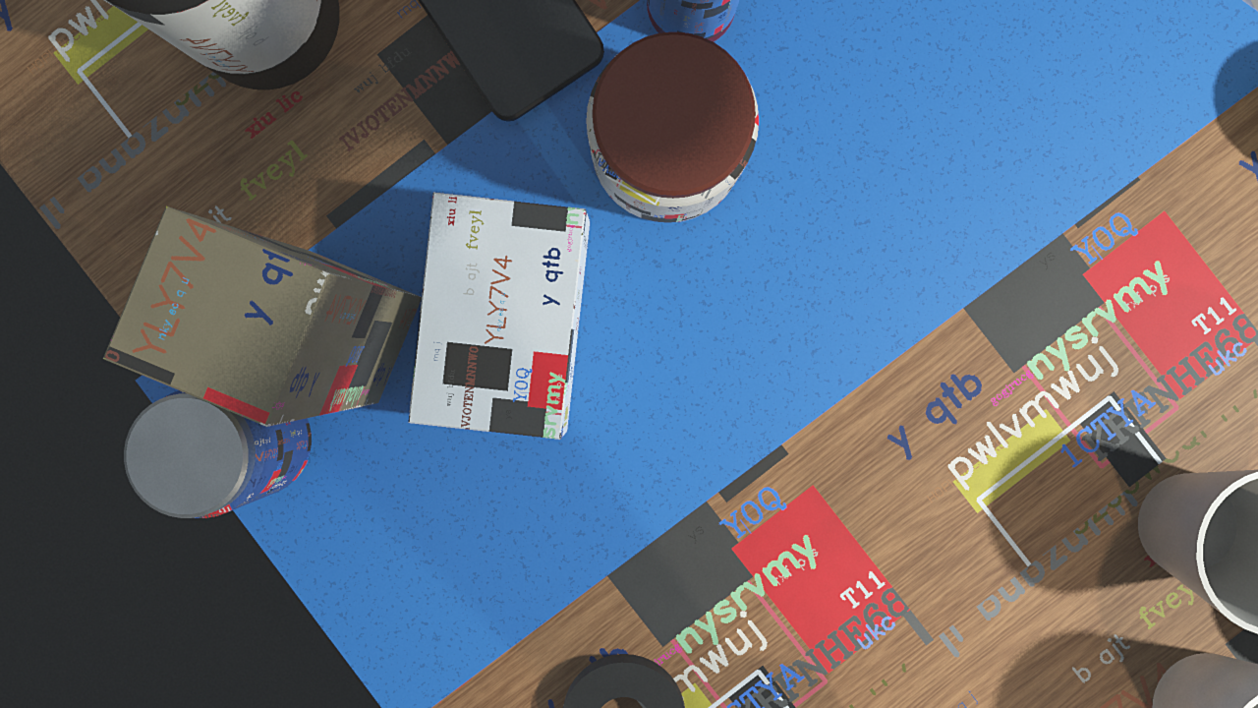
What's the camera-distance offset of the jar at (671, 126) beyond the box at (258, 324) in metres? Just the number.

0.112

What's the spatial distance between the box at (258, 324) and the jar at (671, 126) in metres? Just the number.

0.225

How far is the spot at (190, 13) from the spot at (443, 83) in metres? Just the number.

0.176

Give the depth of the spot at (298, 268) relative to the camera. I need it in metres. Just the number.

0.475

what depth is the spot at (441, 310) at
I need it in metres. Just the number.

0.621

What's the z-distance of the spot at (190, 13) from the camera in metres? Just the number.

0.539

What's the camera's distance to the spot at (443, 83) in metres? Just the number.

0.689

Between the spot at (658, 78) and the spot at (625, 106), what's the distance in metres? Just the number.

0.022

